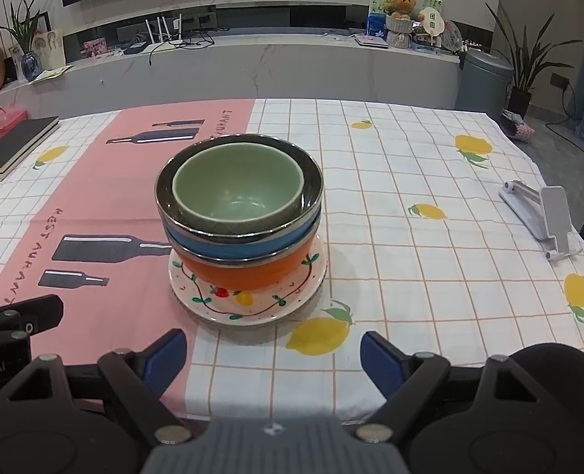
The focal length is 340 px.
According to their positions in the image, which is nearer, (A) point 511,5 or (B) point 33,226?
(B) point 33,226

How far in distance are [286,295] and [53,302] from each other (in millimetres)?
187

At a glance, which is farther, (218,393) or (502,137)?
(502,137)

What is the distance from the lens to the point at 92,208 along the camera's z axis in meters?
0.41

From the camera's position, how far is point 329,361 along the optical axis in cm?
27.3

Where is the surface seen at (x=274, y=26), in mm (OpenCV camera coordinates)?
(-82, -1143, 1610)

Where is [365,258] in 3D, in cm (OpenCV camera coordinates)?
(7.7, 2.2, 35.4)

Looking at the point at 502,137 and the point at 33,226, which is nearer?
the point at 33,226

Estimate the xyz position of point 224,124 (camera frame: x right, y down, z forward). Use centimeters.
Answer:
(-11.5, -19.8, 56.9)

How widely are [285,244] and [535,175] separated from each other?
1.757 feet

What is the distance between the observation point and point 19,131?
1.900 ft

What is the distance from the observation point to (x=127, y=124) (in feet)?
1.94

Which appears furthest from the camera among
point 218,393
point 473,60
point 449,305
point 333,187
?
point 473,60

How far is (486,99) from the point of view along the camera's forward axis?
130.8 centimetres

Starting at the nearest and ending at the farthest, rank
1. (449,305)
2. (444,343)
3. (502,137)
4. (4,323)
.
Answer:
(4,323)
(444,343)
(449,305)
(502,137)

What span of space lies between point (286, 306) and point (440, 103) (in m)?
1.68

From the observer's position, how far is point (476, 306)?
0.31 metres

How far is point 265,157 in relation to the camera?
11.10 inches

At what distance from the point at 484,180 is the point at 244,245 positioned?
0.43 meters

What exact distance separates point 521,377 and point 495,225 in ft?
1.29

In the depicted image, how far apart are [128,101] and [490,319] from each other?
1858 millimetres

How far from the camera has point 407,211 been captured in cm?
41.2

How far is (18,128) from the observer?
0.59m
